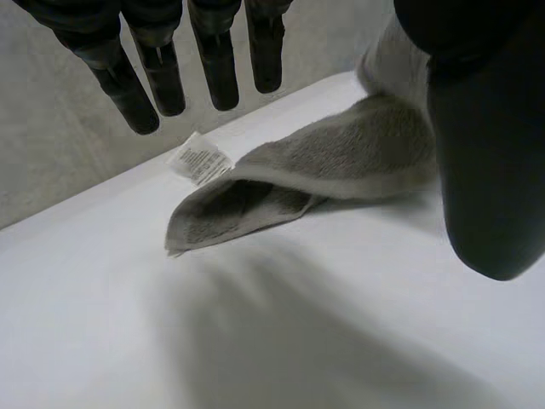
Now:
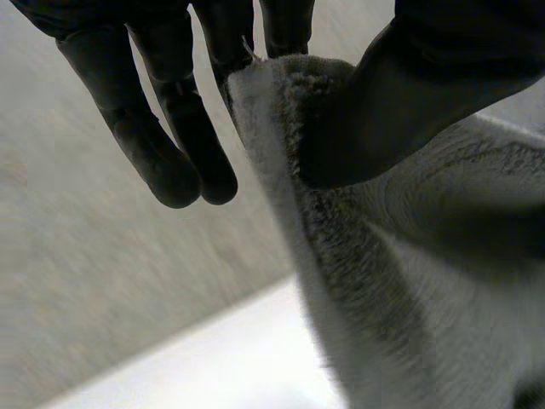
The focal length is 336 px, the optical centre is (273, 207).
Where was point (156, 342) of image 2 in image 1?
[15, 216]
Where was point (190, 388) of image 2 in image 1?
[53, 242]
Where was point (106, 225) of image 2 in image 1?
out of view
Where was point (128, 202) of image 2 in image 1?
out of view
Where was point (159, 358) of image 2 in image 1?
[20, 228]
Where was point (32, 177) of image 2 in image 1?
out of view
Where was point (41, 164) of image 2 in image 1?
out of view
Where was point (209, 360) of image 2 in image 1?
[75, 219]
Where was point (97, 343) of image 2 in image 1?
out of view
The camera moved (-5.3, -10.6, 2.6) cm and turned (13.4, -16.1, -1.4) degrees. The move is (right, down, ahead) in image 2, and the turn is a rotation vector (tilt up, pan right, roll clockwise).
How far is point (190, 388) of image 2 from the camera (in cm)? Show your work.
Same point in image 1: (53, 242)
Lens distortion: small
With the camera's turn undone = (53, 242) rotated by (-13.4, 16.1, 1.4) degrees = (161, 311)
Parallax in y = 311 - 388 = -77 px
Pixels from centre = 311 - 207 = 104 px
Depth = (focal length * move down - pixels from centre * move ahead) / parallax = (336 * (-10.6) - 104 * 2.6) / (-77) = (-3561.6 - 270.4) / (-77) = -3832 / (-77) = 49.8 cm
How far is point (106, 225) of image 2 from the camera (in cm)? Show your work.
Same point in image 1: out of view, so can't triangulate
Depth by eye ~ 61.5 cm
